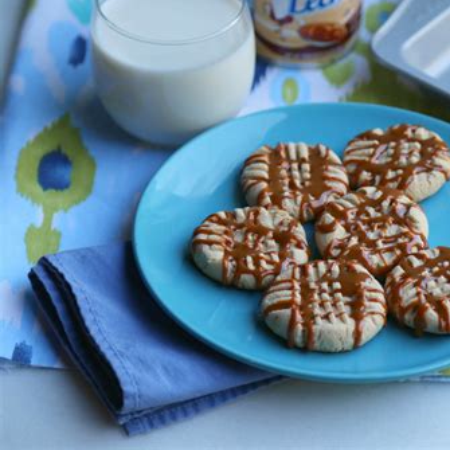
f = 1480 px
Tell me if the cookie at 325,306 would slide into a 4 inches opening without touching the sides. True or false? true
